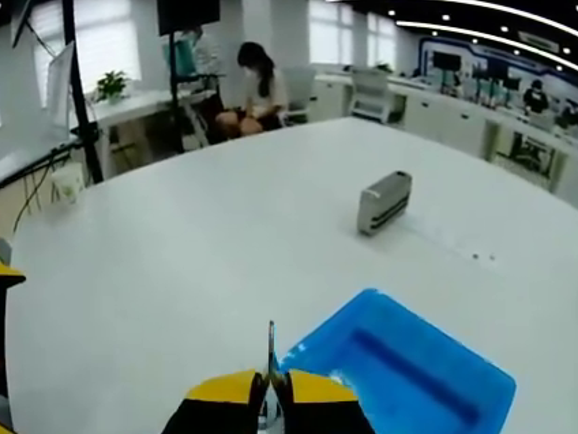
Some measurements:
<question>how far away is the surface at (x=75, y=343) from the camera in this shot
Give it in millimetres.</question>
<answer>222 millimetres, roughly.</answer>
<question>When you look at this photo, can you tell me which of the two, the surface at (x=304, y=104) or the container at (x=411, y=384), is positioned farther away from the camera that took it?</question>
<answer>The farther one is the surface at (x=304, y=104).</answer>
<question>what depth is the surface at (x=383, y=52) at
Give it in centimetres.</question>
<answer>Around 561.7 centimetres.</answer>
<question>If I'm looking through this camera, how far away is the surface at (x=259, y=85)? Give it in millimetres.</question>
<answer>Approximately 1992 millimetres.</answer>
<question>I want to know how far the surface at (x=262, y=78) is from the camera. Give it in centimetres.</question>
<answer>Looks like 194.8 centimetres.</answer>
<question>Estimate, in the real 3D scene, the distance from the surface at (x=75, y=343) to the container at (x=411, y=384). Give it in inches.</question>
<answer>That's roughly 13.2 inches.</answer>
